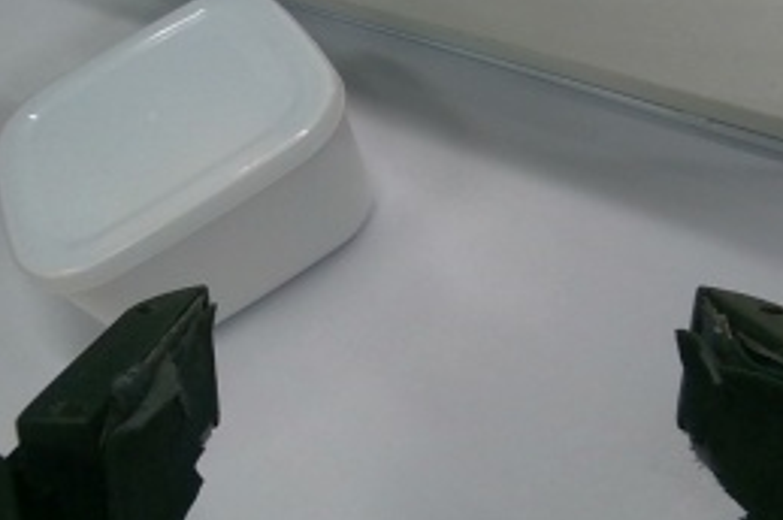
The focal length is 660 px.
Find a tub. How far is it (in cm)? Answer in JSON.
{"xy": [182, 140], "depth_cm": 22.3}
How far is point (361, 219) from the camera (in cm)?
25.4
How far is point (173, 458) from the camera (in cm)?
8.0
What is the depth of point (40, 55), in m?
0.408
